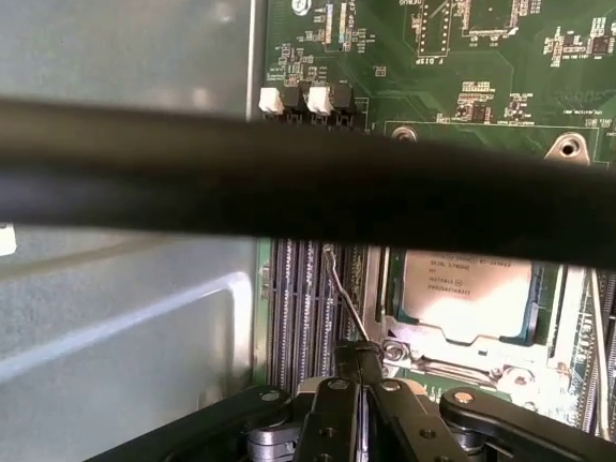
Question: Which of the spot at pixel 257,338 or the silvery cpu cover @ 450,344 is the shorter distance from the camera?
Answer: the silvery cpu cover @ 450,344

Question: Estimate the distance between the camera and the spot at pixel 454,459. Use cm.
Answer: 7.7 cm

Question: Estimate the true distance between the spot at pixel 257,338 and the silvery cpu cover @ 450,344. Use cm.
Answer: 8.8 cm

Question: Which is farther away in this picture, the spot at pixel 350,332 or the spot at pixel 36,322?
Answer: the spot at pixel 350,332

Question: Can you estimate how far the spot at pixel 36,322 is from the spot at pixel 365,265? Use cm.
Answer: 11.1 cm

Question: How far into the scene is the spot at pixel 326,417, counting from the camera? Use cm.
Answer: 9.4 cm

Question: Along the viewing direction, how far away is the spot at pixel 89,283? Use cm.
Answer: 11.9 cm

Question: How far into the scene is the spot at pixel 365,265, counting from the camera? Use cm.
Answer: 17.0 cm

